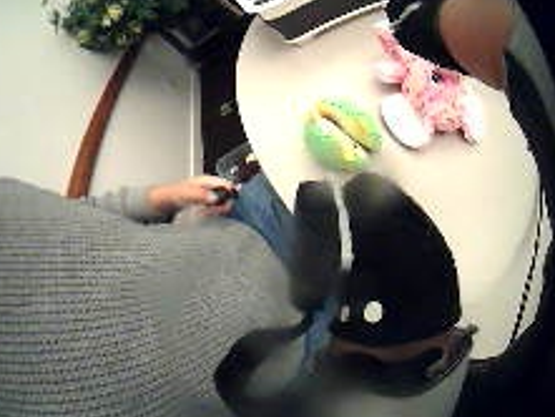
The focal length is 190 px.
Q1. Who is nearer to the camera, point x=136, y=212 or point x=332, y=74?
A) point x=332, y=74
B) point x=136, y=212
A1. A

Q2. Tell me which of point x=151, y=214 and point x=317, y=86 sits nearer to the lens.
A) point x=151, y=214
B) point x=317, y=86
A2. B

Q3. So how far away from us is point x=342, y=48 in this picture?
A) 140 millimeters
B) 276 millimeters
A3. B

